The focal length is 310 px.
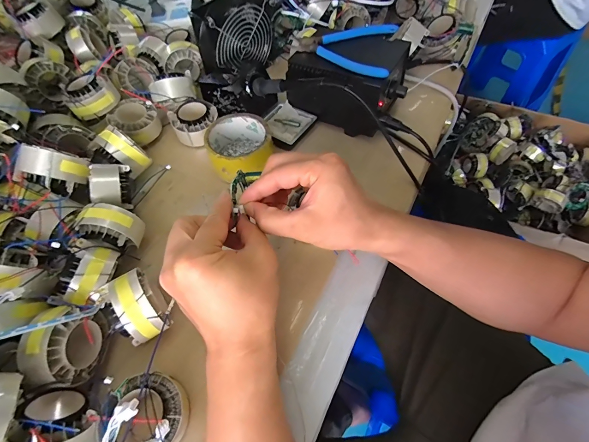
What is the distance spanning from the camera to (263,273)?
239mm

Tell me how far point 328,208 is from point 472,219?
47.1cm

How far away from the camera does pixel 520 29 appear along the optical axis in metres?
1.07

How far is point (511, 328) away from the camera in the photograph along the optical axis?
34.9cm

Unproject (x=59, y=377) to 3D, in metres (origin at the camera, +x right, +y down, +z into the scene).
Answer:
(-0.192, 0.127, 0.257)

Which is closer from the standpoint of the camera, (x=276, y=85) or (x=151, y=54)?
(x=276, y=85)

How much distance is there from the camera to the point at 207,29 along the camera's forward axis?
43.6 cm

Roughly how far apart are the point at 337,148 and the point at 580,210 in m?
0.74

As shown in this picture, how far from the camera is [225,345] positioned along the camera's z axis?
22.5cm

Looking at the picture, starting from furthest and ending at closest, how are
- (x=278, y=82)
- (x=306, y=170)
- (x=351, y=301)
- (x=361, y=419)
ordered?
(x=361, y=419)
(x=278, y=82)
(x=351, y=301)
(x=306, y=170)

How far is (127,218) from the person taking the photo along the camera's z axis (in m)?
0.34

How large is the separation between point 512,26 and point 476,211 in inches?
34.54

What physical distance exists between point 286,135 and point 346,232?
21.4 cm

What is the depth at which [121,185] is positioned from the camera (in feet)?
1.20

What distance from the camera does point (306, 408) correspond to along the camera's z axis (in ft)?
0.94

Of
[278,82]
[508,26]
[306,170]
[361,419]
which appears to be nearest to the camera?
[306,170]

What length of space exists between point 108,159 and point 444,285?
1.367 feet

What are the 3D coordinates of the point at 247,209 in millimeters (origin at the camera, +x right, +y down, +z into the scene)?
(-44, -11, 293)

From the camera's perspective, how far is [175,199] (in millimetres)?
415

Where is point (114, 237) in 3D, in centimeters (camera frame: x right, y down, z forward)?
(-19.0, 1.7, 33.3)

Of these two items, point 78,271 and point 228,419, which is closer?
point 228,419

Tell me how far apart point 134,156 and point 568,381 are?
2.000 ft

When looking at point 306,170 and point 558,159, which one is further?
point 558,159
